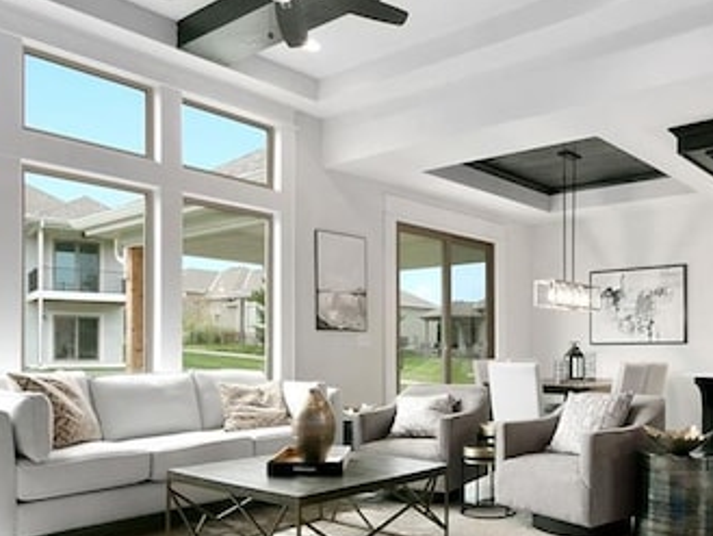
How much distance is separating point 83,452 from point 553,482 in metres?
2.56

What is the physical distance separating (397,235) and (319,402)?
12.3 feet

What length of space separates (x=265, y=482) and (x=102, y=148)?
2955 mm

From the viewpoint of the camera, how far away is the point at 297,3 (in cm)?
356

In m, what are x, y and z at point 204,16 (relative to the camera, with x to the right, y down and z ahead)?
(-0.93, -1.60, 4.91)

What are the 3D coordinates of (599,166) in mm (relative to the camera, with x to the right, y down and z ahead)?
(2503, -1049, 6873)

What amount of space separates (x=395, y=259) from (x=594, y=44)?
3049 mm

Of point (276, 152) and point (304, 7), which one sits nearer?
point (304, 7)

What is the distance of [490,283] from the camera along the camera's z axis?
8171 mm

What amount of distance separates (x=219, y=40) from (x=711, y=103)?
3.21 metres

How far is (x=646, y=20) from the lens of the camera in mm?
3955

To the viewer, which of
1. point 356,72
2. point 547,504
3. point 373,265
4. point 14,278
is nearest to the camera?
point 547,504

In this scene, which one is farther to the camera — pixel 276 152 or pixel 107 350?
pixel 276 152

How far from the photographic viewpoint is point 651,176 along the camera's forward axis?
7017 mm

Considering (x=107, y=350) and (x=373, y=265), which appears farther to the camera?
(x=373, y=265)

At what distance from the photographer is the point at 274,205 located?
5970 mm

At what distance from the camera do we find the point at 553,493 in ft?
11.8

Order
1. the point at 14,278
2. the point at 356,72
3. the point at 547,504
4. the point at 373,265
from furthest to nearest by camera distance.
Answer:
the point at 373,265 > the point at 356,72 > the point at 14,278 > the point at 547,504

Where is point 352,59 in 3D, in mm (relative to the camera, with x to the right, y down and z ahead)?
(11, -1527, 5397)

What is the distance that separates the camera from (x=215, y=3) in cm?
482

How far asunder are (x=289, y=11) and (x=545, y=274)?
564 cm

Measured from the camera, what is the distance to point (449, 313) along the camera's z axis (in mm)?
7700

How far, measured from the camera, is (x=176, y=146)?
5519mm
